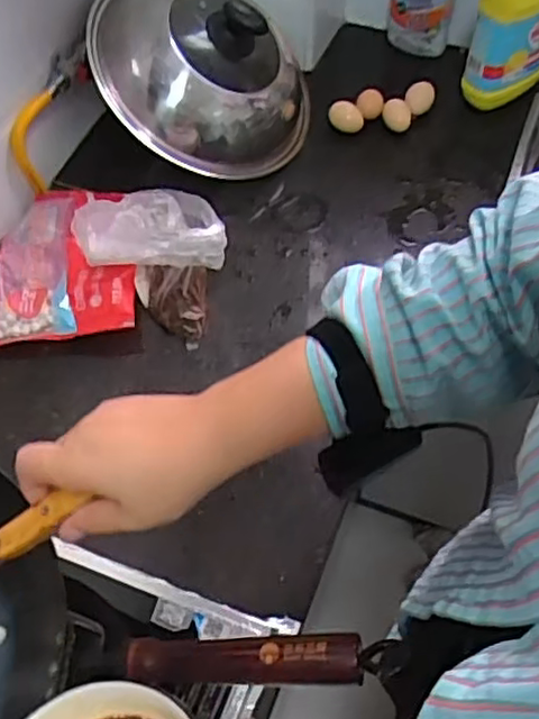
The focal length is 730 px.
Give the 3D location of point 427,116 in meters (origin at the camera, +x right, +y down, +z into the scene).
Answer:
(0.239, -0.369, 1.105)

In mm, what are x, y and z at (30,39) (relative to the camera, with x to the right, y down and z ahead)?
(-333, -447, 1033)

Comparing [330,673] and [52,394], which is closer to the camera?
[330,673]

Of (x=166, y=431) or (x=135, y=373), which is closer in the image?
(x=166, y=431)

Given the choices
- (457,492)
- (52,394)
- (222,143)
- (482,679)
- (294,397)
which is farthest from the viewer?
(457,492)

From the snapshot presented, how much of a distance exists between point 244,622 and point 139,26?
0.773m

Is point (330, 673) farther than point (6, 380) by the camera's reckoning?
No

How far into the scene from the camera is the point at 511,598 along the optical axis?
338 millimetres

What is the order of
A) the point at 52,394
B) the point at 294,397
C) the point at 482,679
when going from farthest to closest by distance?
the point at 52,394 > the point at 294,397 > the point at 482,679

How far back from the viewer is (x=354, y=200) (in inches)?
40.03

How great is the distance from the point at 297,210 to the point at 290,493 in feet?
1.454

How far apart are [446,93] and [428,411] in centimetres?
82.2

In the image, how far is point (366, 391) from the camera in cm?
44.8

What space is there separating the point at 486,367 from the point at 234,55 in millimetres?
688

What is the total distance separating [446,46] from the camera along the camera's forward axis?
3.828ft

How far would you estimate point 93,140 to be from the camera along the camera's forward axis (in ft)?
3.443

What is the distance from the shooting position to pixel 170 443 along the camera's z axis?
45.8 cm

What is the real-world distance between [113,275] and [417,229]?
1.318 feet

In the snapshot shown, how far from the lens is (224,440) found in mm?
454

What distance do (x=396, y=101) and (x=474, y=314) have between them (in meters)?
0.726

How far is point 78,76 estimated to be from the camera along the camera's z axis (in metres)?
0.961

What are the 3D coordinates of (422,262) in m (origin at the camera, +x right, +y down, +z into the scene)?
(0.096, -0.061, 0.456)

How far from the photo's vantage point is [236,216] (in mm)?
1023
